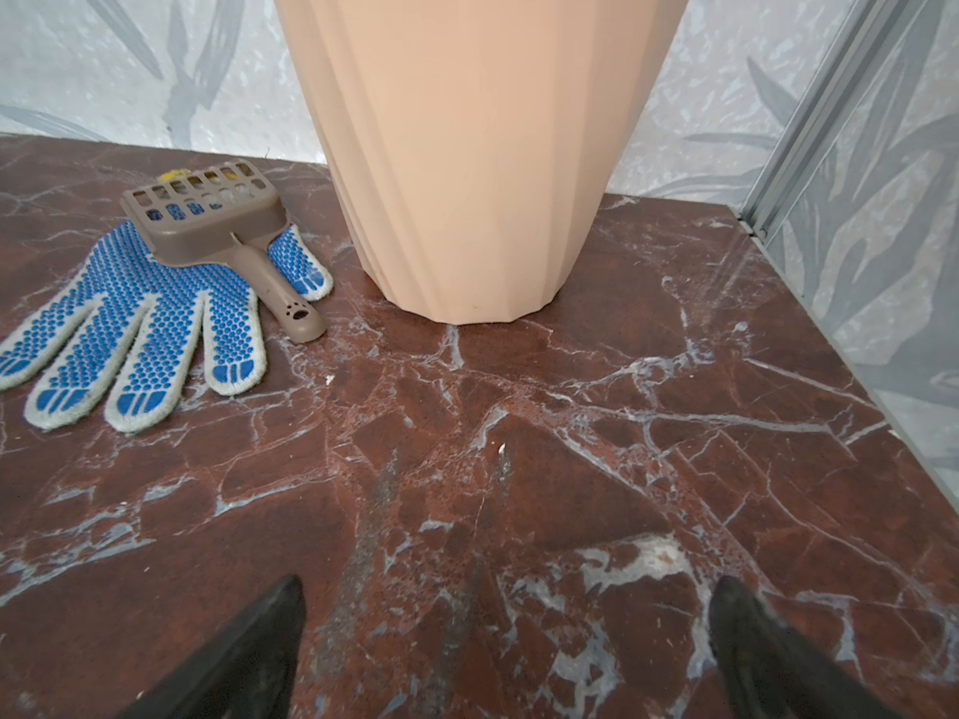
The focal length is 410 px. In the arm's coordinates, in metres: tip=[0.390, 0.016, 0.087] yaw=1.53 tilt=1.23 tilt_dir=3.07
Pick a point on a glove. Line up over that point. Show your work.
Glove: pixel (131, 301)
Going straight down, the gripper lands at: (476, 665)
Offset right in the picture ≈ -0.208 m
Offset up in the picture ≈ 0.161 m
Picture right, in the arm's axes = (cos(yaw), sin(yaw)) = (cos(1.53), sin(1.53)) = (0.041, 0.999)
Picture up, in the arm's axes = (-sin(yaw), cos(yaw)) = (-0.999, 0.041)
Move = offset right * picture right + offset up * picture up = -0.208 * (0.041, 0.999) + 0.161 * (-0.999, 0.041) = (-0.169, -0.201) m
Target = tip + move = (0.390, 0.016) + (-0.169, -0.201) = (0.221, -0.185) m
Length of the move = sqrt((-0.169)^2 + (-0.201)^2) = 0.263 m
Lined up before moving (within 0.02 m)? 0.263 >= 0.02, so no
